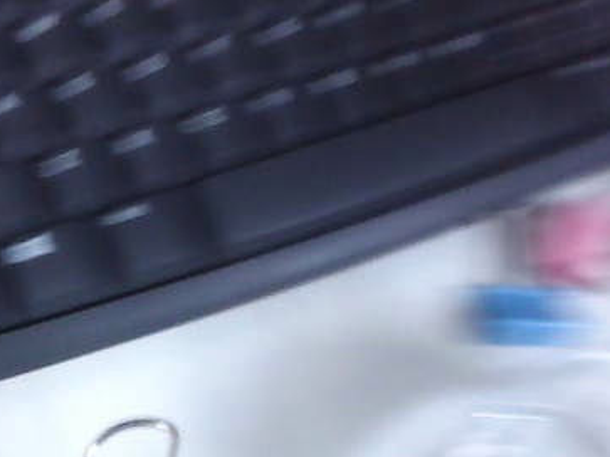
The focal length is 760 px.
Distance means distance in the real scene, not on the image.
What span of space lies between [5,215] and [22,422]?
0.167ft

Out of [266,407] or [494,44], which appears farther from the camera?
[494,44]

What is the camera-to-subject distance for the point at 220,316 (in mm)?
203

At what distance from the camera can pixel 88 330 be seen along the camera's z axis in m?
0.181

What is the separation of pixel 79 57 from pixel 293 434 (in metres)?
0.112

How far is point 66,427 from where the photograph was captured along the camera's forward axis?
0.607 ft

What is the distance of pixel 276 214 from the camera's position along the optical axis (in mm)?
195

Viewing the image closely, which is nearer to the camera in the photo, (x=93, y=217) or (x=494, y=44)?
(x=93, y=217)

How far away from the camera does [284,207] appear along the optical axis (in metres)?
0.195

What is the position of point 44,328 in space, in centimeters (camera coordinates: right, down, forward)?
(-6.2, 2.4, 17.7)

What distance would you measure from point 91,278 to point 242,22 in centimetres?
8.2

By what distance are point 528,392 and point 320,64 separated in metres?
0.105

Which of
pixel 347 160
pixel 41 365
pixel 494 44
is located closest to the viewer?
pixel 41 365

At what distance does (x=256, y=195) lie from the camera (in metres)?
0.195

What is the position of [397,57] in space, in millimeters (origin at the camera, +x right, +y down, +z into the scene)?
(26, -48, 216)

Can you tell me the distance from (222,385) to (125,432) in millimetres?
27

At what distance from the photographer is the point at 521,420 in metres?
0.203

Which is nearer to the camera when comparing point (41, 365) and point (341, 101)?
point (41, 365)

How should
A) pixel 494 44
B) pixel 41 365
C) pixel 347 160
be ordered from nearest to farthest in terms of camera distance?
pixel 41 365 → pixel 347 160 → pixel 494 44

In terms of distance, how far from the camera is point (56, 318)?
0.585 ft

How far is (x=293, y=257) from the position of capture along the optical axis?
19.6 cm

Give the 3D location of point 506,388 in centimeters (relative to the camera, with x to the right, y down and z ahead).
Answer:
(5.4, 4.3, 20.6)
